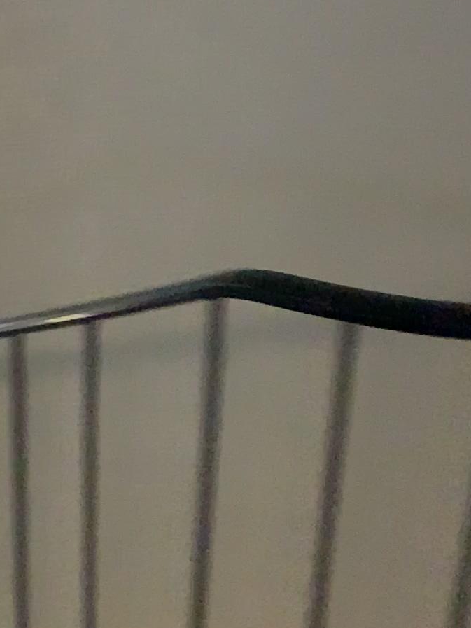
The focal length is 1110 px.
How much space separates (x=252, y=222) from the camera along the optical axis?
1.56 meters

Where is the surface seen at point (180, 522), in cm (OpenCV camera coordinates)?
(-9, 35, 193)

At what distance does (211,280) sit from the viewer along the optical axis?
1.32 meters

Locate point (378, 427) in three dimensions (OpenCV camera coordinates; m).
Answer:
(0.20, 0.15, 1.57)

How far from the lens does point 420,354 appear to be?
59.3 inches

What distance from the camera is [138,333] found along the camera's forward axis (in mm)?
1750

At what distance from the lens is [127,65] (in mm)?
1555

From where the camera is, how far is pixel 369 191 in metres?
1.45

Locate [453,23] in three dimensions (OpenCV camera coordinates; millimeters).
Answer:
(255, -339, 1291)

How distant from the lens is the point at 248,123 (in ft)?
4.89

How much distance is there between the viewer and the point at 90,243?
5.67ft

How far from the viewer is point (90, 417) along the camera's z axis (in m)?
1.83
